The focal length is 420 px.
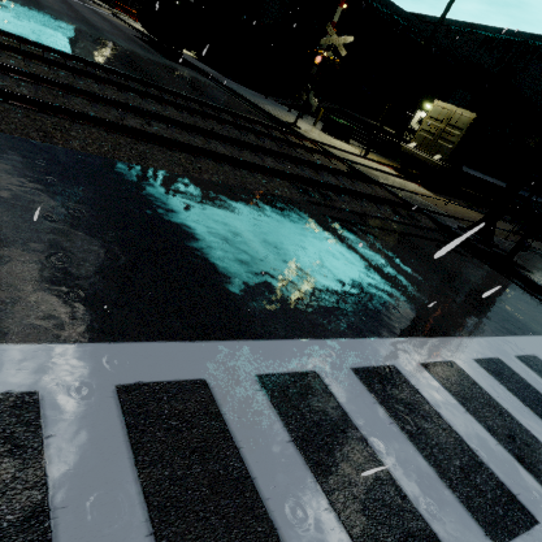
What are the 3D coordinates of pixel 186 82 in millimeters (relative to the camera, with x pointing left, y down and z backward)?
(4552, -10226, -21007)

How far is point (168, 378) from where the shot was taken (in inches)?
143

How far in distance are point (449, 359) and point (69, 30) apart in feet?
75.9

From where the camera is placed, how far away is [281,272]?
6440 millimetres

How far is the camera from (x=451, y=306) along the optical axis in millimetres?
8656

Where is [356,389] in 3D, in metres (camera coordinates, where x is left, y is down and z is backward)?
(-0.90, 1.24, -4.84)

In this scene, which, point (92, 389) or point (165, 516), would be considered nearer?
point (165, 516)

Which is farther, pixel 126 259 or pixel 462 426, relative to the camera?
pixel 462 426

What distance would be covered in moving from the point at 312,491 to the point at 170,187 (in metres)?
5.43

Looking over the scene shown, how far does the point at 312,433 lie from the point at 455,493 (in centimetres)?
141

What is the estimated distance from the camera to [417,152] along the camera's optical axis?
73.3ft

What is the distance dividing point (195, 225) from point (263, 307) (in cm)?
194

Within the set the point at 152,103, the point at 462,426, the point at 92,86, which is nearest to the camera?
the point at 462,426

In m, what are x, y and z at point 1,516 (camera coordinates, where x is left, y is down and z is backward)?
(1.46, 1.31, -2.28)

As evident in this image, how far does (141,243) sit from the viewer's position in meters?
5.23

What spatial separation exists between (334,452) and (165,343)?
1.76 metres

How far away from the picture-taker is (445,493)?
4.17 meters

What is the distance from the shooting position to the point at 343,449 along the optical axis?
4.00 meters

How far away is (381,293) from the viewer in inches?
298

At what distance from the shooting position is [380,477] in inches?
155

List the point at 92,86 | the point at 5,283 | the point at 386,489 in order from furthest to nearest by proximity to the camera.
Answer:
the point at 92,86
the point at 386,489
the point at 5,283

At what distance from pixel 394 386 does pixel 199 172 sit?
571 centimetres

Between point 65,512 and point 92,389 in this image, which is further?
point 92,389
